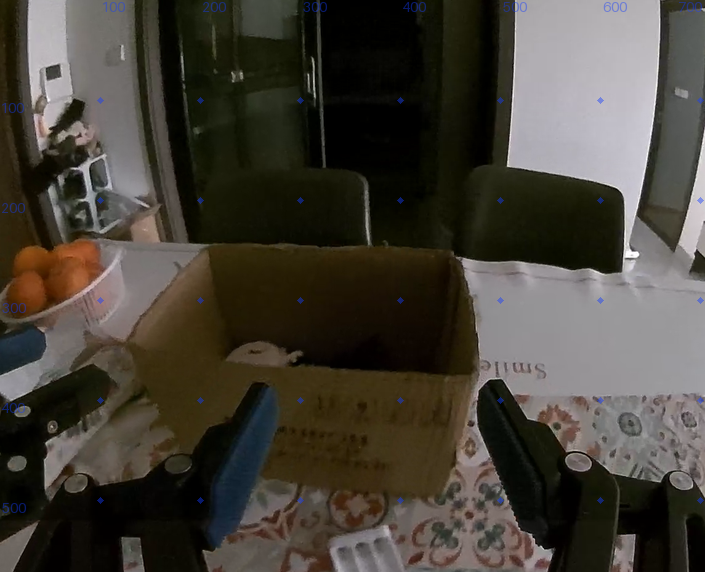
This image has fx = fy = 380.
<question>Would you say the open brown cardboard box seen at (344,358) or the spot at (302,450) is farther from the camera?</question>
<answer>open brown cardboard box seen at (344,358)</answer>
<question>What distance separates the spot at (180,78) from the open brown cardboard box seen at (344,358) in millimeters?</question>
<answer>1652</answer>
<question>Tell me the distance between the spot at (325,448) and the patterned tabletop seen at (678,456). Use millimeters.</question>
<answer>353</answer>
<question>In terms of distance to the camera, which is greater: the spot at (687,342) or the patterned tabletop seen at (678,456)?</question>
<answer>spot at (687,342)</answer>
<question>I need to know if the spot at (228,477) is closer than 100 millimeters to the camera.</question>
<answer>yes</answer>
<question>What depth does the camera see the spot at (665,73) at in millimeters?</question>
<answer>2129</answer>
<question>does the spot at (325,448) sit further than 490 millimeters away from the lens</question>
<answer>no</answer>
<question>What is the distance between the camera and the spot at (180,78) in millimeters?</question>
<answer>1419</answer>
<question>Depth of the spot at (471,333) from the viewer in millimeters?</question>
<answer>220</answer>
